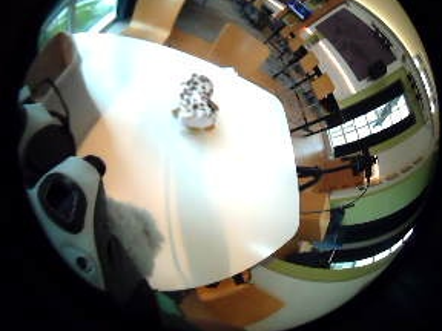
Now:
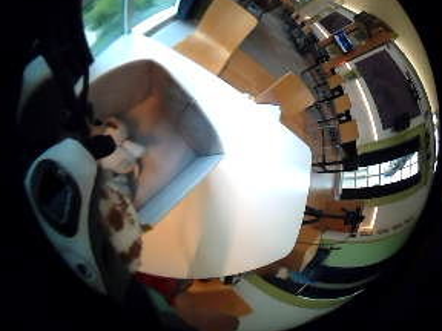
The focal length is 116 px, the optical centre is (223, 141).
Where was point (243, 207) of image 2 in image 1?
[182, 178]
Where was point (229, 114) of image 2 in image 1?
[144, 65]
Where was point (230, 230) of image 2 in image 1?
[172, 218]
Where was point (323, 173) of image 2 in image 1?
[308, 136]
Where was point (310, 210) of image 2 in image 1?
[305, 172]
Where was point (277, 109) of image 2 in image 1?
[231, 71]
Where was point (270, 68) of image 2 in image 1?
hidden
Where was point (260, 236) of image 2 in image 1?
[233, 221]
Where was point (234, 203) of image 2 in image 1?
[162, 172]
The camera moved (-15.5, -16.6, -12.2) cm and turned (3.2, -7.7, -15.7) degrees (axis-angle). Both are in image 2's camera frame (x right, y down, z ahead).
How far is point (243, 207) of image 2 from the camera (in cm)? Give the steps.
In image 1: (182, 178)
Lens distortion: too large to triangulate
Depth by eye ≈ 38.1 cm
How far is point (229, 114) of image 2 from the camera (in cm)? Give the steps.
In image 1: (144, 65)
Lens distortion: too large to triangulate
Depth by eye ≈ 42.5 cm
